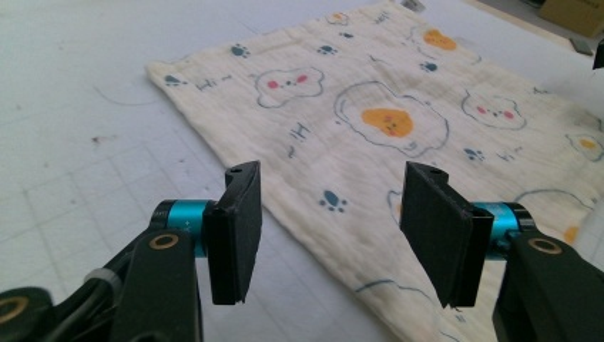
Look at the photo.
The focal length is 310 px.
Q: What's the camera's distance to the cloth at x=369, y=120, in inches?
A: 9 inches
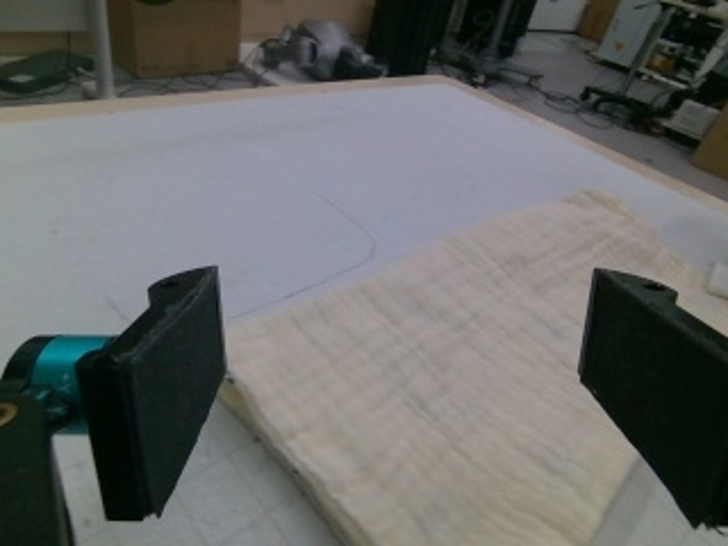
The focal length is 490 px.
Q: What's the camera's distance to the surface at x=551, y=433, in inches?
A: 8 inches
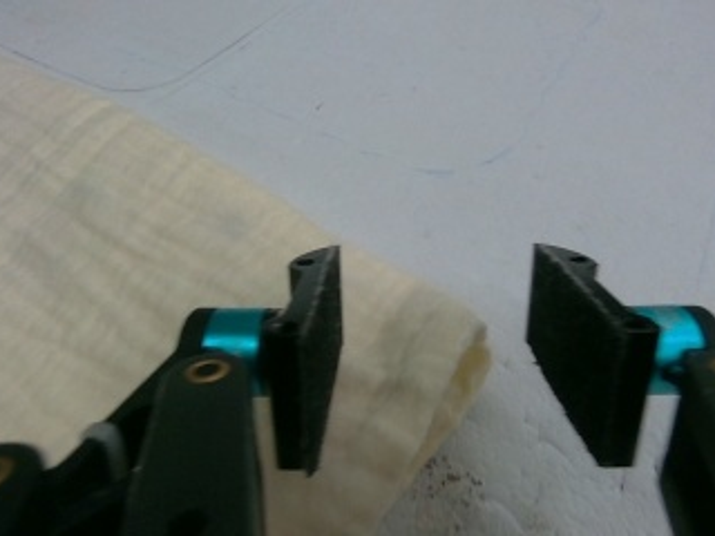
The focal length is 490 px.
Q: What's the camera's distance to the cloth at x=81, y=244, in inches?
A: 6 inches
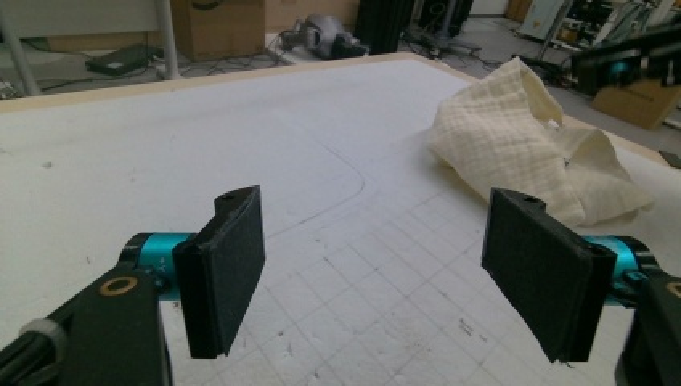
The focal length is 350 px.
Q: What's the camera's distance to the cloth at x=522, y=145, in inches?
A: 10 inches
